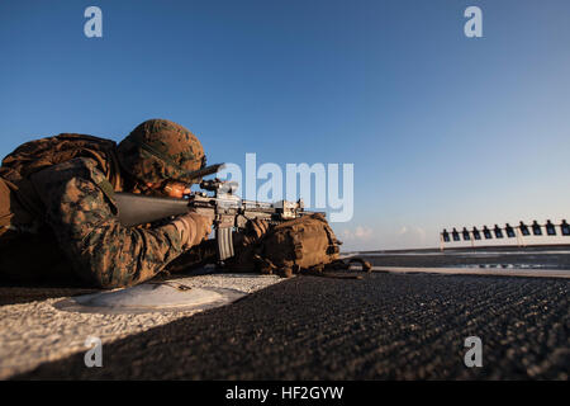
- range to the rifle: 1001 mm
